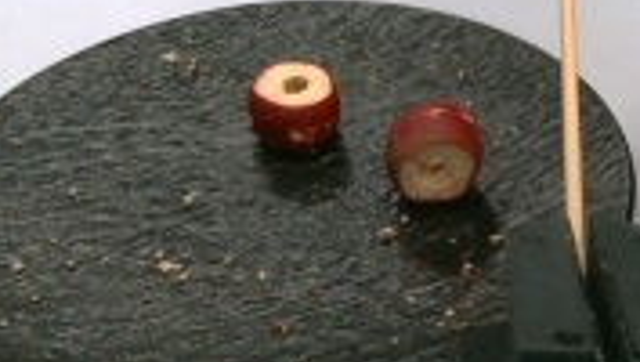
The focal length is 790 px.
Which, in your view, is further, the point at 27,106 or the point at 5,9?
the point at 5,9

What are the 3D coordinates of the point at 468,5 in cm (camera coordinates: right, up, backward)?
(7.2, 8.5, -38.0)

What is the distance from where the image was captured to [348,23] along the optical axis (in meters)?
0.326

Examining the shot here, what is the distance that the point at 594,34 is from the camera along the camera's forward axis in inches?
13.74

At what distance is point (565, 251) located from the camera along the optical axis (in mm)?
94

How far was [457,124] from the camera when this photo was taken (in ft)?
0.774

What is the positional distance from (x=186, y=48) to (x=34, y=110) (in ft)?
0.199

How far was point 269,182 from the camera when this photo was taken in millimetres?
266

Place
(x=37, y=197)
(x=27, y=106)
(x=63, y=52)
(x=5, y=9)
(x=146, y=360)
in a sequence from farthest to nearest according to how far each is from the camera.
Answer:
(x=5, y=9) → (x=63, y=52) → (x=27, y=106) → (x=37, y=197) → (x=146, y=360)

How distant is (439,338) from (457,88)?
0.407 ft

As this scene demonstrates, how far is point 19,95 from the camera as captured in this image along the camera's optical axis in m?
0.290

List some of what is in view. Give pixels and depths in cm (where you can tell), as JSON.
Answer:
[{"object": "skewer", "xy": [565, 23]}, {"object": "plate", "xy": [95, 222], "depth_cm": 25.1}]

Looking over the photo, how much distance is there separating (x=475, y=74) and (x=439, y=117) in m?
0.066

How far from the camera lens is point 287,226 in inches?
9.74

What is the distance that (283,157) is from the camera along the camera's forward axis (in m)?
0.276

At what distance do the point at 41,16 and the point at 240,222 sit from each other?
7.50 inches

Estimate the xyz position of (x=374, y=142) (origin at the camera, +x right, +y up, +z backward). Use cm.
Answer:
(2.0, 1.3, -27.9)

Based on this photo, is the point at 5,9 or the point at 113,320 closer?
the point at 113,320
